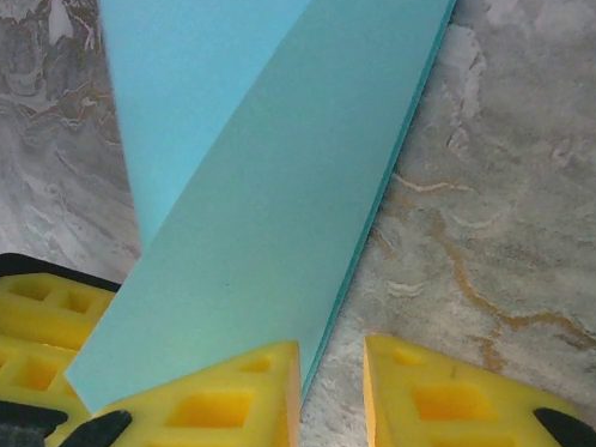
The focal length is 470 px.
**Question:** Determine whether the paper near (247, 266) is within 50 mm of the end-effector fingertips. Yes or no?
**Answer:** yes

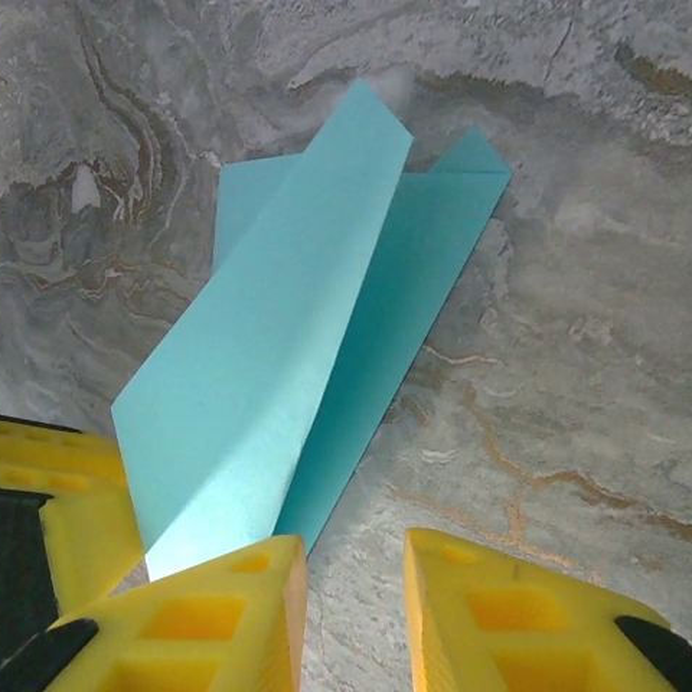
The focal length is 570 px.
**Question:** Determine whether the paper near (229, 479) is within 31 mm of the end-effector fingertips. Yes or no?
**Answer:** no

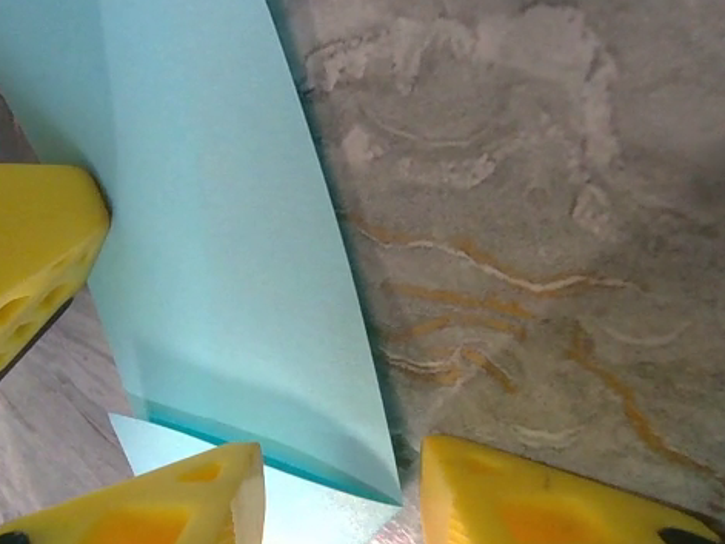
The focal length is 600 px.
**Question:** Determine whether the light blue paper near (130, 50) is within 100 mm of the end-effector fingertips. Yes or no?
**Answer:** yes

